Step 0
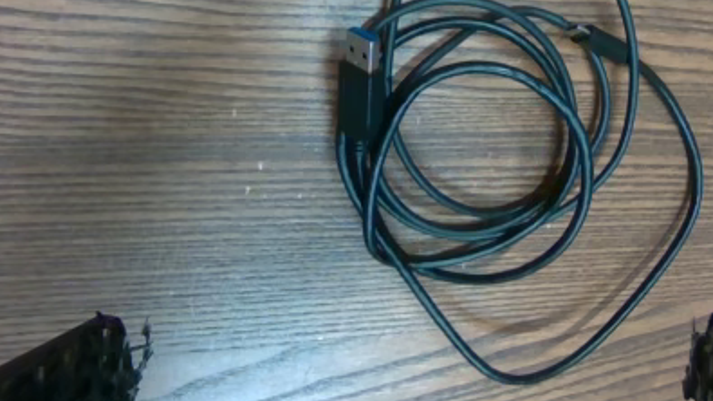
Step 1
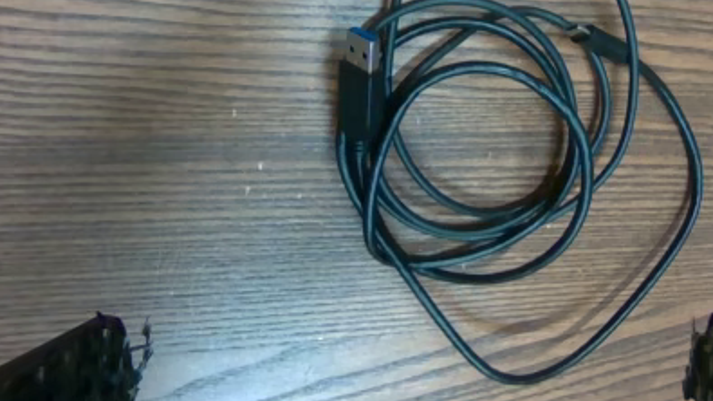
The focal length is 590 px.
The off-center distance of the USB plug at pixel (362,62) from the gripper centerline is twenty millimetres to the left.
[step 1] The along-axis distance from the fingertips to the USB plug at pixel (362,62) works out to one hundred twenty-two millimetres.
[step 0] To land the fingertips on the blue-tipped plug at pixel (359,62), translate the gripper twenty millimetres to the left, eight millimetres up and one hundred twenty-three millimetres forward.
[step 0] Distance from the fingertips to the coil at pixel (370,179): one hundred thirty millimetres.
